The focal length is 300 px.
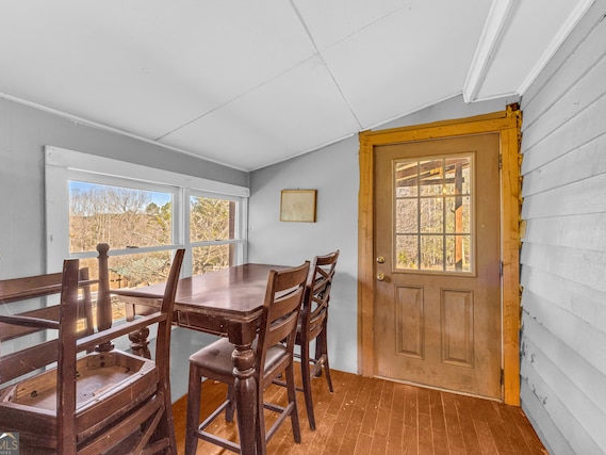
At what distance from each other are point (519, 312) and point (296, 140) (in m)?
2.07

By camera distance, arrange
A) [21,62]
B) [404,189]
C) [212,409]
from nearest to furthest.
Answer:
[21,62]
[212,409]
[404,189]

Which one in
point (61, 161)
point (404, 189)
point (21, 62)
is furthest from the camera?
point (404, 189)

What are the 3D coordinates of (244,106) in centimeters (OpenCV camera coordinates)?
(-36, -73, 180)

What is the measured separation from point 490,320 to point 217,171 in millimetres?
2456

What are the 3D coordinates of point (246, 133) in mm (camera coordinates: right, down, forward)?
(-417, -685, 2178)

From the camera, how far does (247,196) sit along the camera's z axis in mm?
3003

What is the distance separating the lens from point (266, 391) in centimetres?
226

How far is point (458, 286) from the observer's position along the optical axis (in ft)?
7.66

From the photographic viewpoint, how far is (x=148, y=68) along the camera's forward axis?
1309mm

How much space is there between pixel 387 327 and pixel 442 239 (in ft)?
2.77

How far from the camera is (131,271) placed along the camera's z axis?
6.37ft

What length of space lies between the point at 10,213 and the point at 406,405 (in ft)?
8.41

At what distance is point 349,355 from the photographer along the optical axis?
261 cm

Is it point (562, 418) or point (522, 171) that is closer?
point (562, 418)

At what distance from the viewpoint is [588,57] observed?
1348 millimetres

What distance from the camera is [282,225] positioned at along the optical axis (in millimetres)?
2885

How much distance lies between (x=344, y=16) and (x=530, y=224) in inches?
67.0

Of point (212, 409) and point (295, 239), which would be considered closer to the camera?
point (212, 409)

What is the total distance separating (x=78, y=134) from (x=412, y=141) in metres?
2.26

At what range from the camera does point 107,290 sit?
1.37m

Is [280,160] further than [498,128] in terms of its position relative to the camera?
Yes

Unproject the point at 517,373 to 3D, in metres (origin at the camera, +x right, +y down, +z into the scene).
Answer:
(1.49, 1.02, 2.16)
